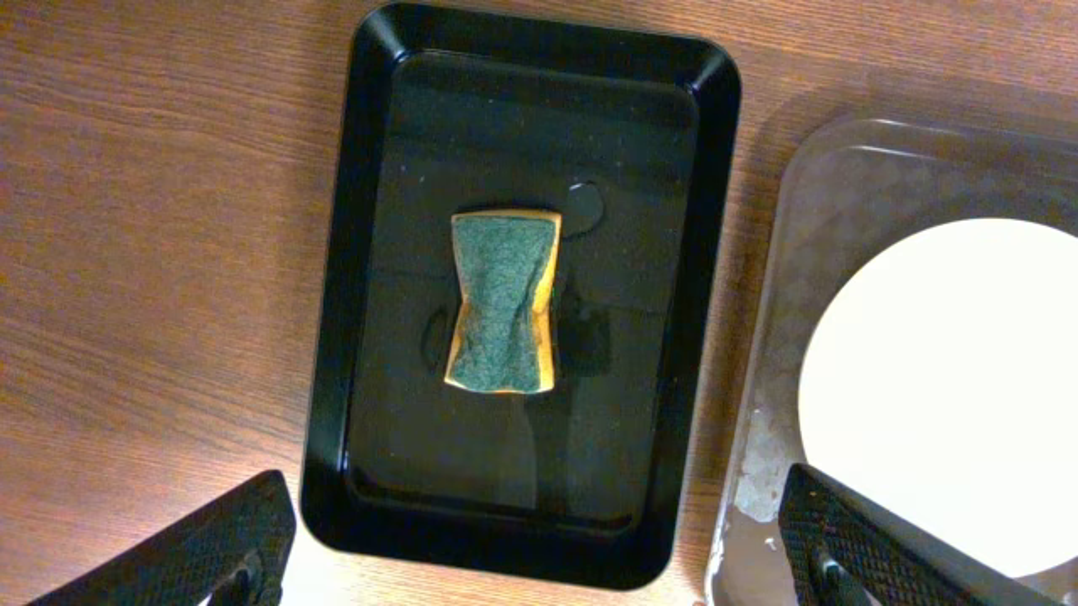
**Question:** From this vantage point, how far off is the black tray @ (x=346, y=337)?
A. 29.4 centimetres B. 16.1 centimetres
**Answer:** A. 29.4 centimetres

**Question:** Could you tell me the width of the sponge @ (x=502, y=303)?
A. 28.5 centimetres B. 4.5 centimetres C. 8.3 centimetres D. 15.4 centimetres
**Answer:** B. 4.5 centimetres

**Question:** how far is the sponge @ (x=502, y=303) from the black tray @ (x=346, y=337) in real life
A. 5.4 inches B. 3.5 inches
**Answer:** B. 3.5 inches

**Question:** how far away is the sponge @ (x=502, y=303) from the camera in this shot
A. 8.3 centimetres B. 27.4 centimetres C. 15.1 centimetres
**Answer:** B. 27.4 centimetres

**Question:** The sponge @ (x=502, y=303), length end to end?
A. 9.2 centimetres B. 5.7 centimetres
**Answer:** A. 9.2 centimetres

